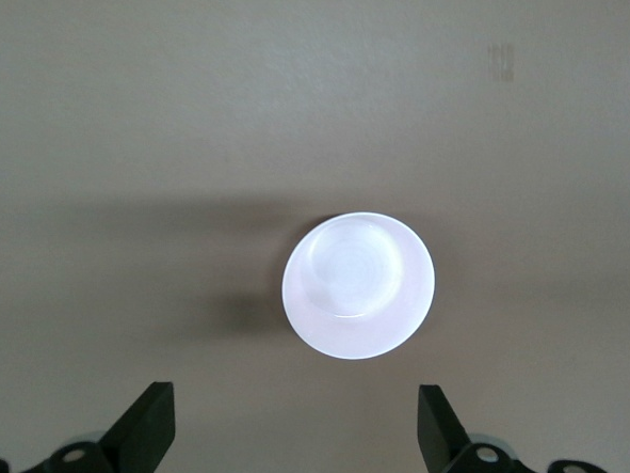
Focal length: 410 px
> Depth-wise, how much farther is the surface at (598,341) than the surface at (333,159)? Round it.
7cm
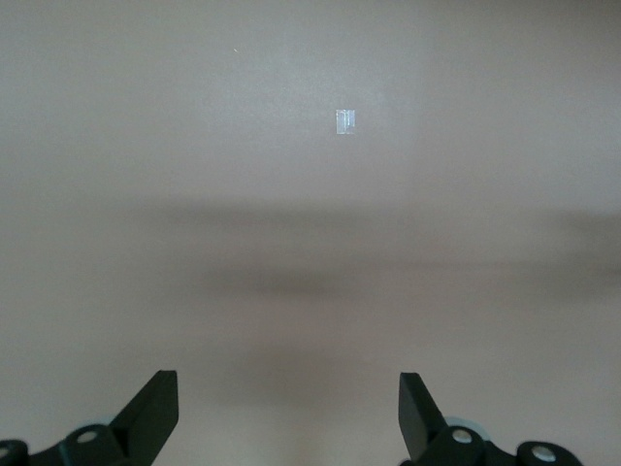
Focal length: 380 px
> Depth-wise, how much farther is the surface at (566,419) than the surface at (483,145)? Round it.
12cm
